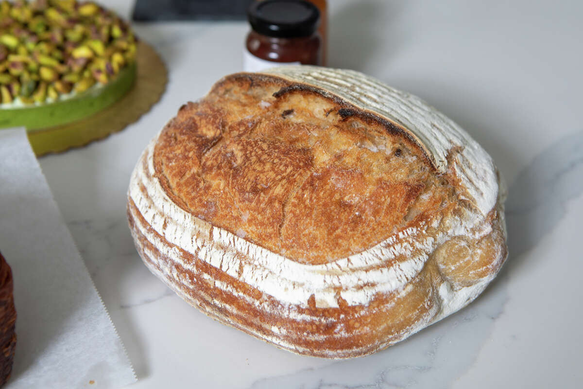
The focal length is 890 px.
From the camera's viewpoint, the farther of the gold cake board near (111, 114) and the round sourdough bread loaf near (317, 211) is the gold cake board.
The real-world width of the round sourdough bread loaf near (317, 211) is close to 21.8 cm.
